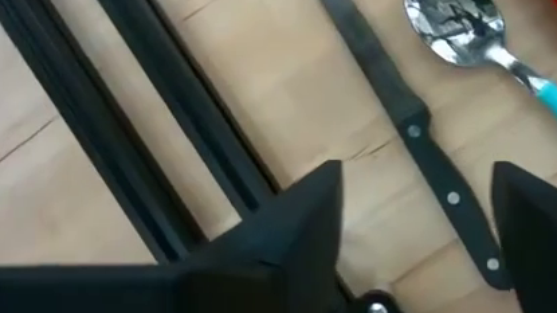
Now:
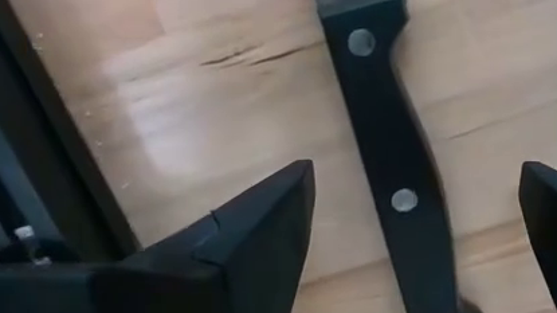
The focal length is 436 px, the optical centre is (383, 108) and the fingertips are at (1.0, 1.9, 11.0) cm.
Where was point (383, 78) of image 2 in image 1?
[428, 144]
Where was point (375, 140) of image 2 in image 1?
[432, 173]
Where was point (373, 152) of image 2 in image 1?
[433, 180]
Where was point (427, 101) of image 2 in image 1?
[451, 151]
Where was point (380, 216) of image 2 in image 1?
[446, 213]
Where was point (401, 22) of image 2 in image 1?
[429, 117]
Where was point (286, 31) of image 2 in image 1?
[381, 135]
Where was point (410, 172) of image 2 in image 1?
[453, 184]
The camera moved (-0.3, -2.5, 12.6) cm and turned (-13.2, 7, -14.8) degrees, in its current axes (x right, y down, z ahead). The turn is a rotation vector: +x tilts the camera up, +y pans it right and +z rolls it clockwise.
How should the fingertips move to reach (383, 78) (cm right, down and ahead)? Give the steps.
Same point in image 1: (428, 144)
Lens distortion: small
With the camera's turn undone = (428, 144) rotated by (13.2, -7, 14.8) degrees = (377, 48)
Disparity in y = 48 - 78 = -30 px
Pixels from centre = 48 - 108 = -60 px
Depth = (focal length * move down - pixels from centre * move ahead) / disparity = (436 * (-2.5) - (-60) * 12.6) / (-30) = (-1090 - (-756)) / (-30) = -334 / (-30) = 11.1 cm
Right of the camera = (x - centre x) * depth / focal length = (383 - 383) * 11.1 / 436 = 0.0 cm
Down from the camera = (y - centre y) * depth / focal length = (78 - 108) * 11.1 / 436 = -0.8 cm
Offset = (right, down, depth) - fingertips = (0.0, -0.8, 11.1) - (1.0, 1.9, 11.0) = (-1.0, -2.7, 0.1) cm
Between the fingers? no
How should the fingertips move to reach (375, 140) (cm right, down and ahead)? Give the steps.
Same point in image 1: (432, 173)
Lens distortion: small
With the camera's turn undone = (432, 173) rotated by (13.2, -7, 14.8) degrees = (374, 76)
Disparity in y = 76 - 140 = -64 px
Pixels from centre = 76 - 108 = -32 px
Depth = (focal length * move down - pixels from centre * move ahead) / disparity = (436 * (-2.5) - (-32) * 12.6) / (-64) = (-1090 - (-403.2)) / (-64) = -686.8 / (-64) = 10.7 cm
Right of the camera = (x - centre x) * depth / focal length = (375 - 383) * 10.7 / 436 = -0.2 cm
Down from the camera = (y - centre y) * depth / focal length = (140 - 108) * 10.7 / 436 = 0.8 cm
Offset = (right, down, depth) - fingertips = (-0.2, 0.8, 10.7) - (1.0, 1.9, 11.0) = (-1.2, -1.1, -0.3) cm
Between the fingers? maybe
